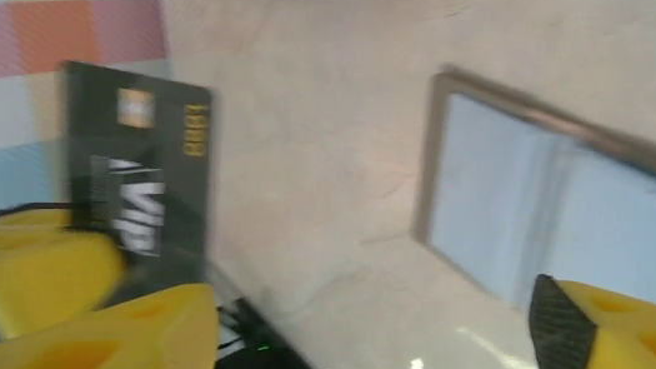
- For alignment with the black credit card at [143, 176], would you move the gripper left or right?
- Easy: left.
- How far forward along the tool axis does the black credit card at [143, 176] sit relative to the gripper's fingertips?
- Roughly 0.060 m ahead of the tips.
